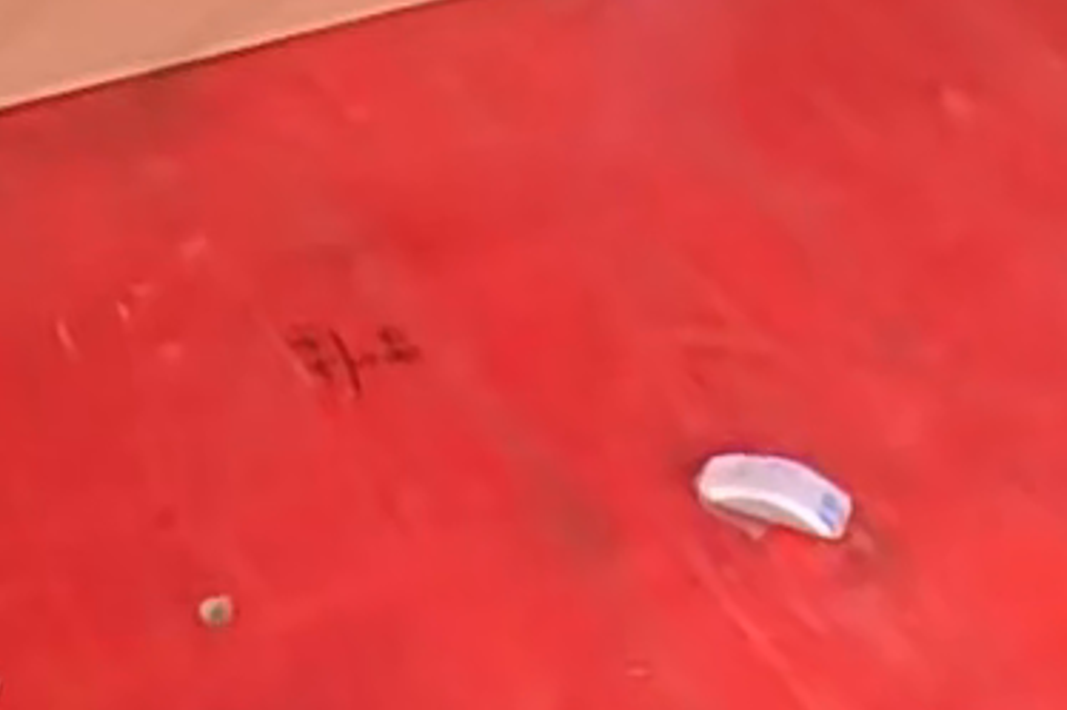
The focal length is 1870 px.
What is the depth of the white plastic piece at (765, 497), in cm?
57.0
